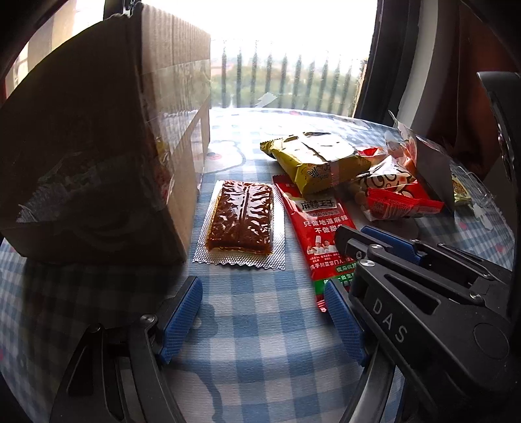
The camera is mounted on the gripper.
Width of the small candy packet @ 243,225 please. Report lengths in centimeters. 6.7 cm wide.
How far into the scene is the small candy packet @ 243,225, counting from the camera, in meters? Roughly 0.151 m.
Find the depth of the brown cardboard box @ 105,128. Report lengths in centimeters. About 5.2 cm.
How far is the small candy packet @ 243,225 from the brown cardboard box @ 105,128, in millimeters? Roughly 115 mm.
